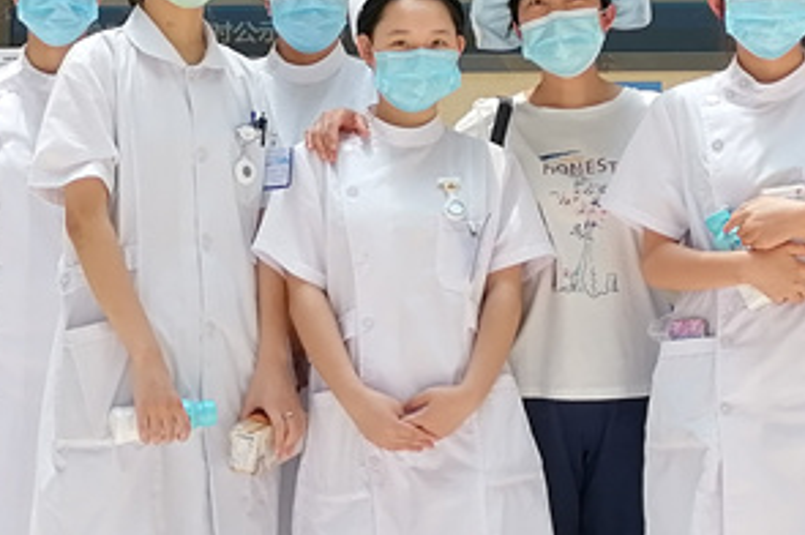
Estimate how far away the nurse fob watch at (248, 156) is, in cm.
270.0
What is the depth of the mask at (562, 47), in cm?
298.0
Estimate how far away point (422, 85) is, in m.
2.890
